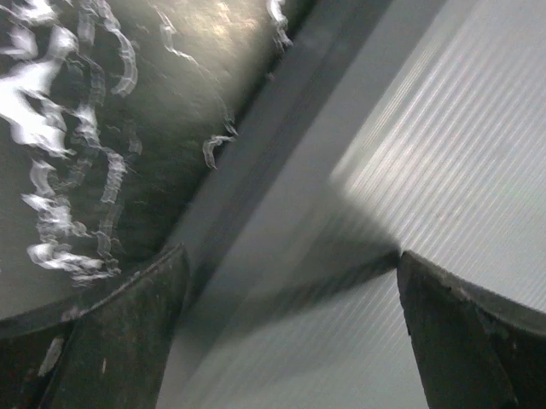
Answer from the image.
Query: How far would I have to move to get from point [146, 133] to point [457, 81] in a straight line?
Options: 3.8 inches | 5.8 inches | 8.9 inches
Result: 5.8 inches
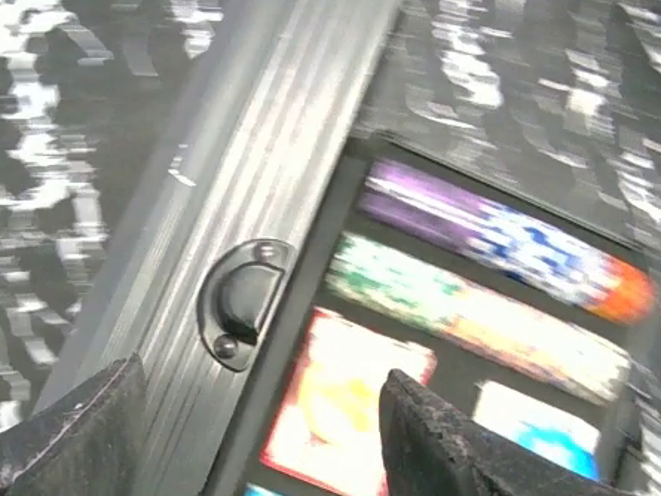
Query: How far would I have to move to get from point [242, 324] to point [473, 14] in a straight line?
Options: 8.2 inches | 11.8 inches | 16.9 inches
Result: 11.8 inches
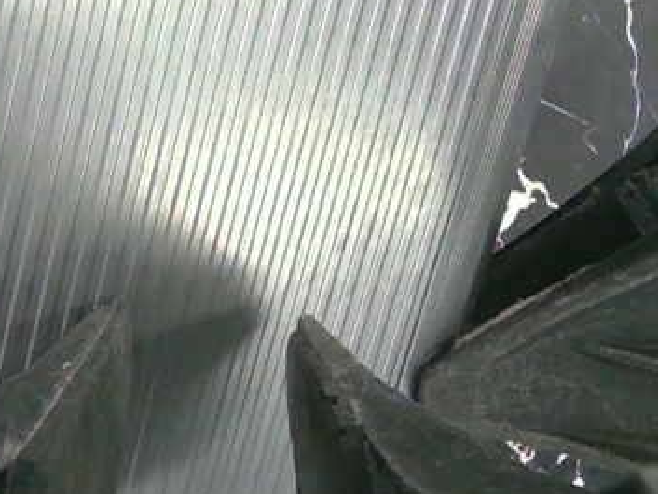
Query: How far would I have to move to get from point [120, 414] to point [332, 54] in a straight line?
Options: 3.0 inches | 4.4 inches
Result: 3.0 inches
